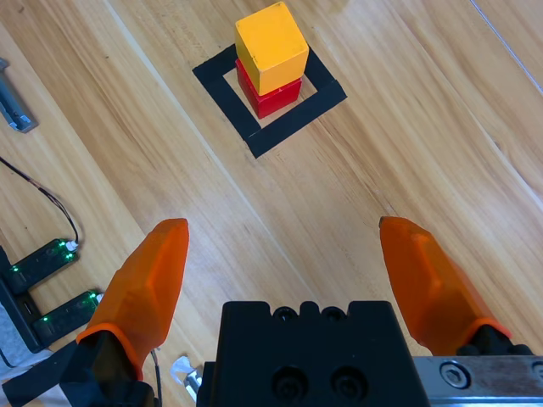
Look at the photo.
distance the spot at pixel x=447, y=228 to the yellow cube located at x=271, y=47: 21.6 centimetres
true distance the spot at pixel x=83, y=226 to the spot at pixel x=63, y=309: 7.1 centimetres
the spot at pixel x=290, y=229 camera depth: 29.6 centimetres
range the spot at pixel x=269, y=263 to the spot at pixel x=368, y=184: 11.4 centimetres
